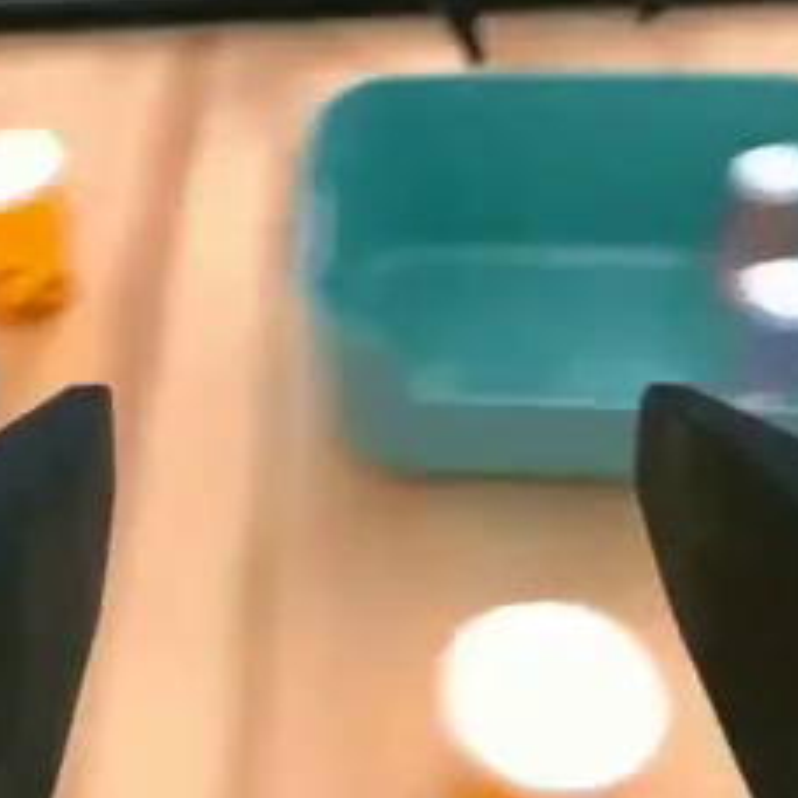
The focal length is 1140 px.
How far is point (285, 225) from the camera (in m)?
0.495
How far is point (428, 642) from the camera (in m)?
0.336
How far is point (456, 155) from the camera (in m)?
0.443
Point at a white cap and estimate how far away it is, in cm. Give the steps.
Location: (551, 684)
Edge pixels: (442, 701), (666, 701)
Apparent span = 666 − 442 = 224 px
True span ≈ 4.9 cm
Distance from the camera = focal length × true span / apparent span = 1140 × 4.9 / 224 = 24.9 cm
